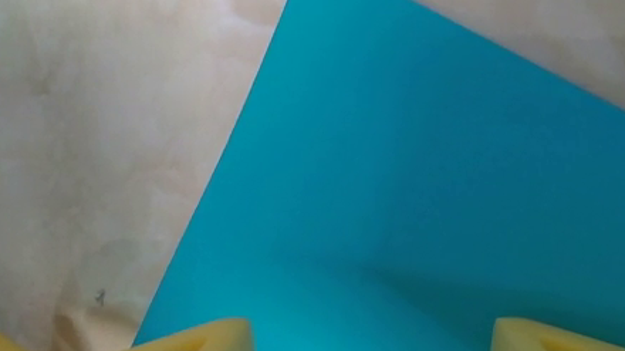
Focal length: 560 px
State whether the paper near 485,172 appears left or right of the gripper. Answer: Right.
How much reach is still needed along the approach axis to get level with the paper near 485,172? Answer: 14 mm.
